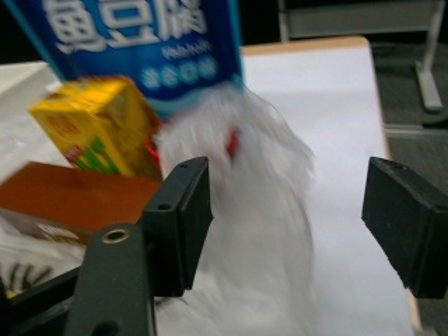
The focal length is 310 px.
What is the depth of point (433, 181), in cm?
109.2
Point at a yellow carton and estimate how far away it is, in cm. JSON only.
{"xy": [97, 126], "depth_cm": 20.3}
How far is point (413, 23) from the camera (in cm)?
150.7
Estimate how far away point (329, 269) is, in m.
0.20
